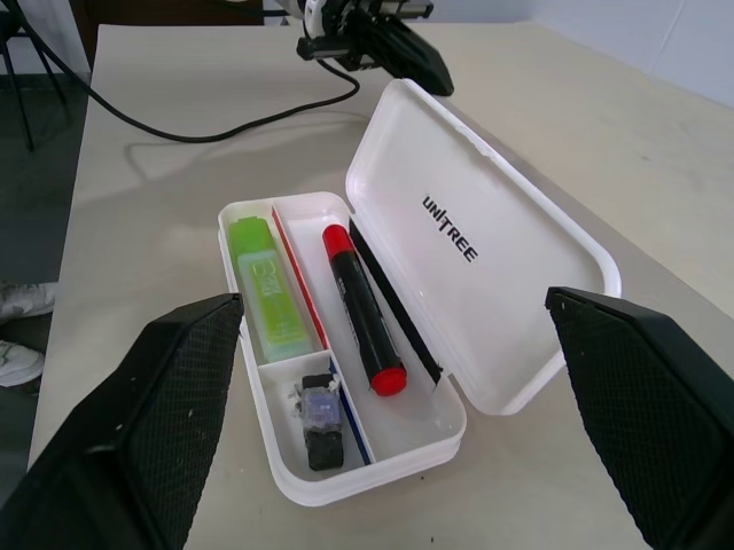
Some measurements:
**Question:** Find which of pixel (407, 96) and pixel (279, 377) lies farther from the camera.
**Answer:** pixel (407, 96)

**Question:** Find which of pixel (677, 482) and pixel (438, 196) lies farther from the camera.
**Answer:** pixel (438, 196)

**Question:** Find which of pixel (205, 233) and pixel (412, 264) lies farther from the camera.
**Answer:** pixel (205, 233)

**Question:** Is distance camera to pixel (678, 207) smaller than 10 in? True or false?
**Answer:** False

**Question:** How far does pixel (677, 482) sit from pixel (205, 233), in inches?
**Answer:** 11.7

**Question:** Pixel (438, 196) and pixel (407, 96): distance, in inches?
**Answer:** 2.9

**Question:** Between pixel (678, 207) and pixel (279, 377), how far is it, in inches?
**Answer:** 15.3

